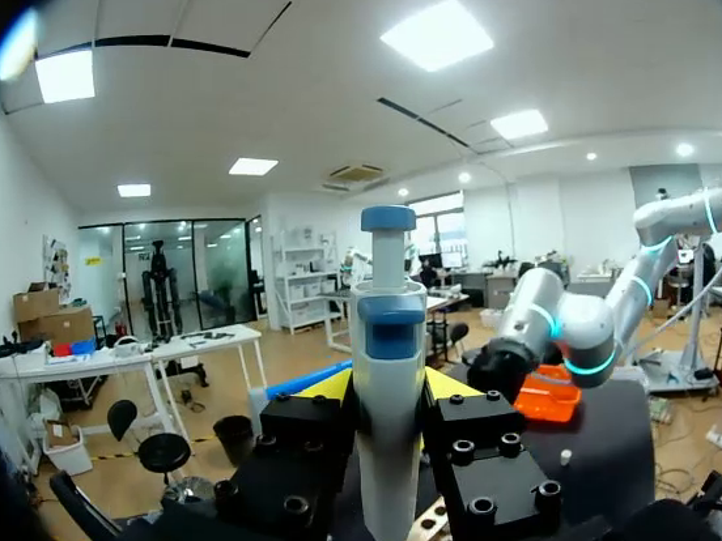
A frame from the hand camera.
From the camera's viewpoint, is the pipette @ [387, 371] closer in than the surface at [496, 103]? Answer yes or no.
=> yes
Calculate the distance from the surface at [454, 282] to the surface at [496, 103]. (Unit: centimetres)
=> 393
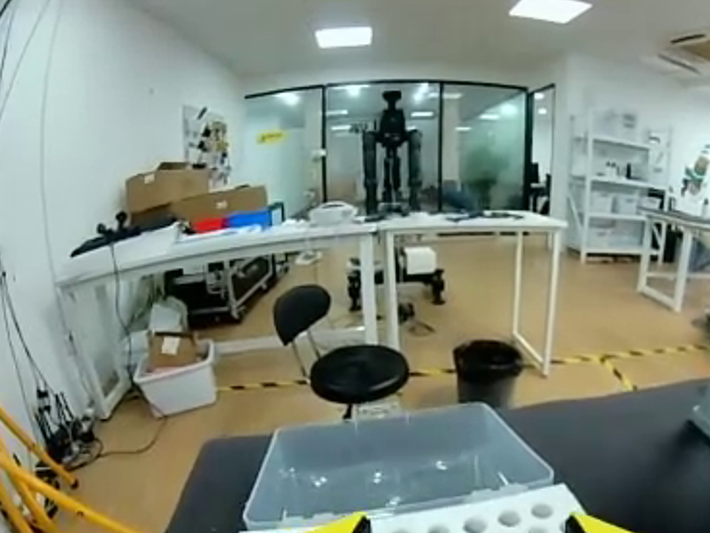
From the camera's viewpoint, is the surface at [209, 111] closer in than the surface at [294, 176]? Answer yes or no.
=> yes
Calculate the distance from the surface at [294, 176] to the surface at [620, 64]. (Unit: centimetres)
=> 443
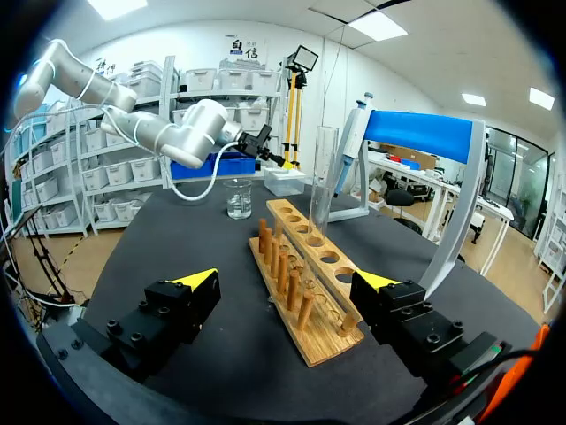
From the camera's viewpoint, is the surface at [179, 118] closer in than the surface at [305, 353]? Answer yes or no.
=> no
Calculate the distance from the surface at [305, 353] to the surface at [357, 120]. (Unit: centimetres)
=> 37
